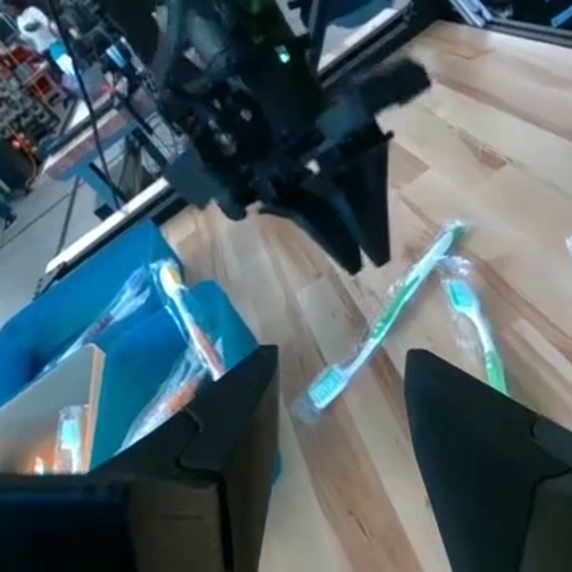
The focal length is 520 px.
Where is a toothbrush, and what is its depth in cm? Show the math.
Location: (337, 374)
Endpoints: (305, 412), (464, 224)
Size in the image = √((464 - 305)² + (412 - 224)²) = 246 px
Actual size ≈ 19.8 cm
Distance = focal length · actual size / size in the image = 520 · 19.8 / 246 = 41.9 cm
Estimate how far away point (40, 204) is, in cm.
518.5
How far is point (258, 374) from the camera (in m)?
0.091
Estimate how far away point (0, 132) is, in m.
5.203
